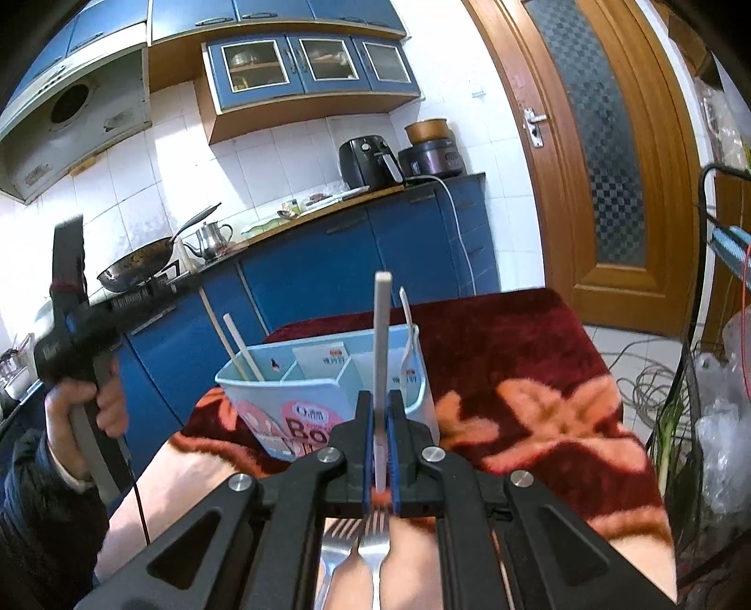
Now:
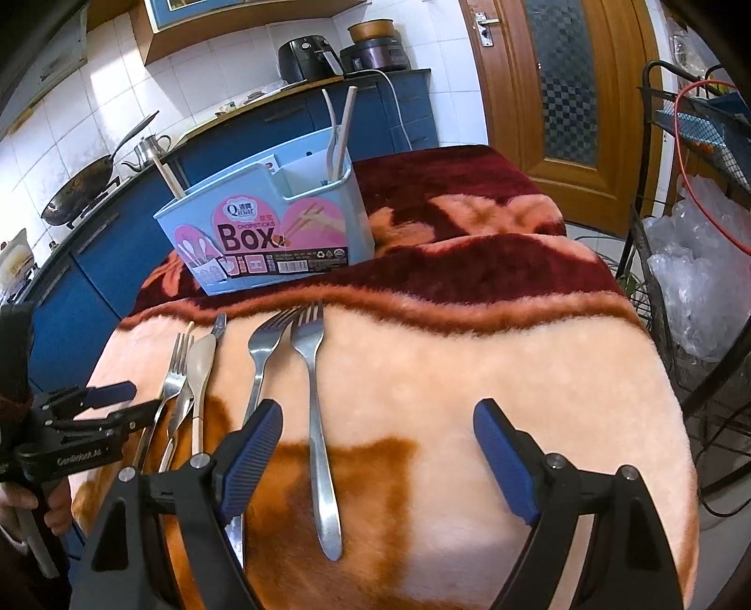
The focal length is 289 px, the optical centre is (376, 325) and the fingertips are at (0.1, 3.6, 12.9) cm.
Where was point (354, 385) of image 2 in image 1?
[413, 596]
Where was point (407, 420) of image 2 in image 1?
out of view
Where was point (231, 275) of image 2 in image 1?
[296, 455]
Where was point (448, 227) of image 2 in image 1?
[513, 424]
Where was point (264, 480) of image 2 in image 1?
out of view
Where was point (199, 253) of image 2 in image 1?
[263, 428]
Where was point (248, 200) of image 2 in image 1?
[319, 409]
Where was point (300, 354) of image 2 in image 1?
[366, 561]
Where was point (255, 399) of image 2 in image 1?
[324, 593]
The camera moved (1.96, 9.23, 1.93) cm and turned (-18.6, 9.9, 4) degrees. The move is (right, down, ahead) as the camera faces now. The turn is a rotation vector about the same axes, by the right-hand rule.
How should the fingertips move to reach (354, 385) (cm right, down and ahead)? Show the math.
In image 1: (413, 596)
Lens distortion: too large to triangulate
Depth by eye ≈ 15.2 cm
Right of the camera = (x − centre x) × depth ÷ focal length = (354 − 376) × 15.2 ÷ 289 = -1.2 cm
Down from the camera = (y − centre y) × depth ÷ focal length = (385 − 325) × 15.2 ÷ 289 = 3.2 cm
From the fingertips = (right, down, depth) − fingertips = (-1.2, 3.2, 15.2) − (0.1, 3.6, 12.9) = (-1.3, -0.4, 2.3) cm
Between the fingers? no
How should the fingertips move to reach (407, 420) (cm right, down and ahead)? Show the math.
In image 1: out of view, so can't triangulate
Depth by eye ≈ 13.2 cm
Right of the camera ≈ 1.5 cm
Down from the camera ≈ 4.5 cm
From the fingertips = (right, down, depth) − fingertips = (1.5, 4.5, 13.2) − (0.1, 3.6, 12.9) = (1.4, 0.9, 0.3) cm
Between the fingers? yes
